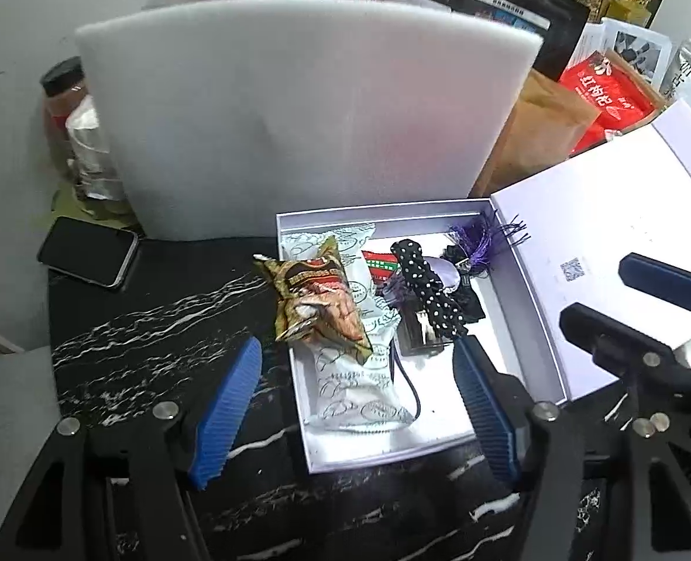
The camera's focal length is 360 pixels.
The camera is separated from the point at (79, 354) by 13 in.
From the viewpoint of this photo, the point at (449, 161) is 14 in away.
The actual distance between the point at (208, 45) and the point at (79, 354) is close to 14 in.
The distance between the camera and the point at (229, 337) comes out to 14 in.
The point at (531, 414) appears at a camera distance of 3 in.
